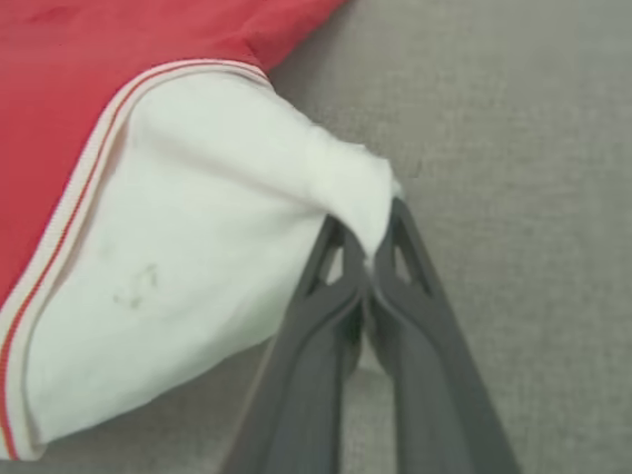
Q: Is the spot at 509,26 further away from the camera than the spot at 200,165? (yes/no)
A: Yes.
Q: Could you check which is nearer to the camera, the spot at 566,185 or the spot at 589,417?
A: It's the spot at 589,417.
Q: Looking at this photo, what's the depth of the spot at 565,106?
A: The spot at 565,106 sits about 9.1 inches away.
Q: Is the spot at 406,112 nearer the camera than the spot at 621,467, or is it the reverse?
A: The spot at 621,467 is the nearer one.
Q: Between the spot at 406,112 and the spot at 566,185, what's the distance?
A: It's about 3.1 inches.
